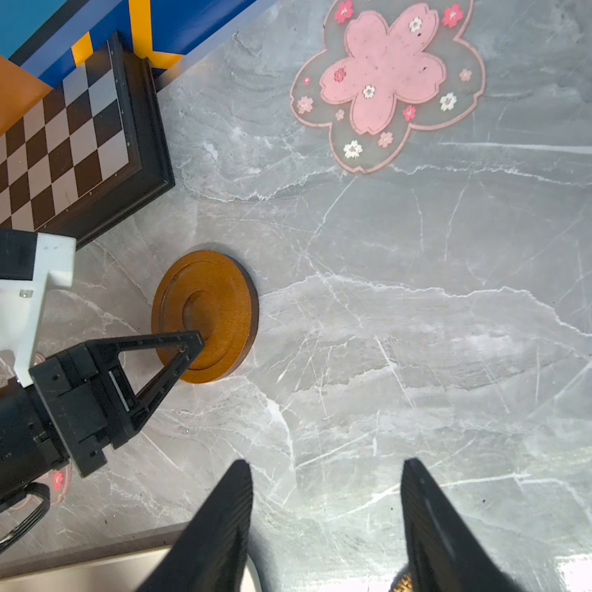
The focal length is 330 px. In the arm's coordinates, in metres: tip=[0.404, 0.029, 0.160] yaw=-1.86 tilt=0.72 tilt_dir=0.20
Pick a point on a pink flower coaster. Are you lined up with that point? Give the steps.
Pink flower coaster: at (397, 77)
Spot straight below the gripper: (404, 396)
Error right in the image ≈ 0.005 m, ignoring height (the point only appears left of the landing spot because of the viewpoint)
Error up in the image ≈ 0.225 m
Image right, in the arm's axes = (cos(yaw), sin(yaw)) = (cos(-1.86), sin(-1.86)) = (-0.285, -0.958)
Image up, in the arm's axes = (-sin(yaw), cos(yaw)) = (0.958, -0.285)
Move = error right × image right + error up × image up = 0.005 × (-0.285, -0.958) + 0.225 × (0.958, -0.285) = (0.214, -0.069) m
Goal = tip + move = (0.404, 0.029) + (0.214, -0.069) = (0.618, -0.040) m
Length of the move = √(0.214² + (-0.069)²) = 0.225 m
Lined up (within 0.02 m)? 0.225 ≥ 0.02, so no
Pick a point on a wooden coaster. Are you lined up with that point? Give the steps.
Wooden coaster: at (206, 297)
Spot straight below the gripper: (404, 396)
Error right in the image ≈ -0.168 m
Error up in the image ≈ 0.073 m
Image right, in the arm's axes = (cos(yaw), sin(yaw)) = (cos(-1.86), sin(-1.86)) = (-0.285, -0.958)
Image up, in the arm's axes = (-sin(yaw), cos(yaw)) = (0.958, -0.285)
Move = error right × image right + error up × image up = -0.168 × (-0.285, -0.958) + 0.073 × (0.958, -0.285) = (0.118, 0.140) m
Goal = tip + move = (0.404, 0.029) + (0.118, 0.140) = (0.522, 0.169) m
Length of the move = √(0.118² + 0.140²) = 0.183 m
Lined up (within 0.02 m)? 0.183 ≥ 0.02, so no
